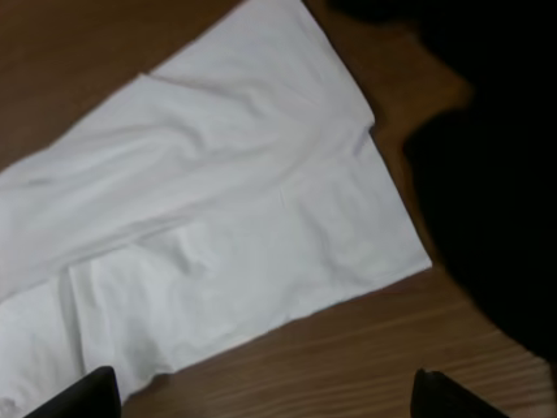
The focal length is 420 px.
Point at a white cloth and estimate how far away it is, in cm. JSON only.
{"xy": [204, 219], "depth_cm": 45.3}
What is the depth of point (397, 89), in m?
0.411
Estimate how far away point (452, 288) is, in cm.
39.9
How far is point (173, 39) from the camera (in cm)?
46.4
